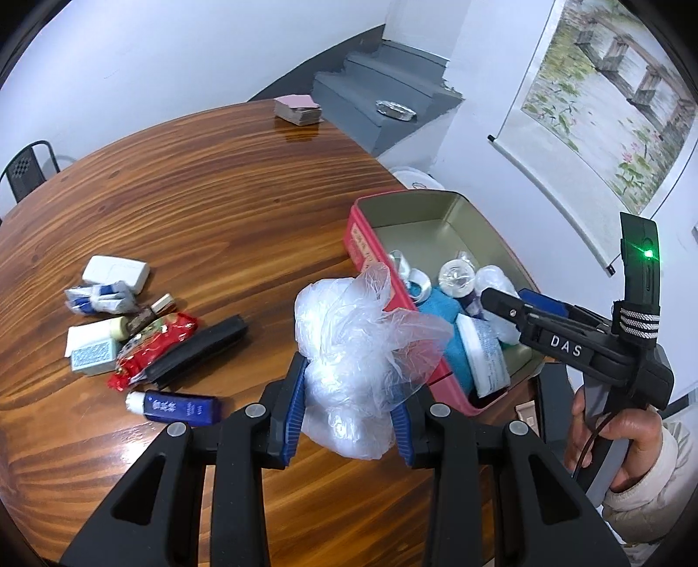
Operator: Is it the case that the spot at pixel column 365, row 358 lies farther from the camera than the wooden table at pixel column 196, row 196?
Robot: Nope.
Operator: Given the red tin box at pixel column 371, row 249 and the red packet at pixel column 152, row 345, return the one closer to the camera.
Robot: Should be the red packet.
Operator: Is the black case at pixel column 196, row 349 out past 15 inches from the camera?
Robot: Nope.
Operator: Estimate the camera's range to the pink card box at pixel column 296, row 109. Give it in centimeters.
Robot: Looks like 45.7 centimeters.
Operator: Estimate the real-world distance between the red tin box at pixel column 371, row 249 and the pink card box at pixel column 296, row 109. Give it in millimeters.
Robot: Approximately 410 millimeters.
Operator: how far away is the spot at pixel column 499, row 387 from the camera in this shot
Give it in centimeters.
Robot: The camera is 19.9 centimeters from the spot at pixel column 499, row 387.
